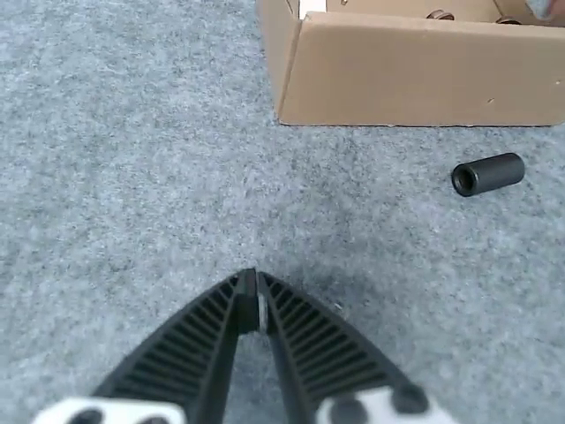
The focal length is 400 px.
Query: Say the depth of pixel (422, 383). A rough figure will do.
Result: 16 cm
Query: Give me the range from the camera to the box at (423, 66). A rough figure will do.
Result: 20 cm
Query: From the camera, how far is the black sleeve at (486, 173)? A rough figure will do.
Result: 21 cm
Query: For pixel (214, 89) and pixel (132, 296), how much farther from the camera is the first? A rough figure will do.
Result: 5 cm
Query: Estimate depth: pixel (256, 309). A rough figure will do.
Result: 12 cm
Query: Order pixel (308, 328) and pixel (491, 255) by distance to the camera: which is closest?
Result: pixel (308, 328)
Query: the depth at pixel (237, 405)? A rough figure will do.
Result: 15 cm
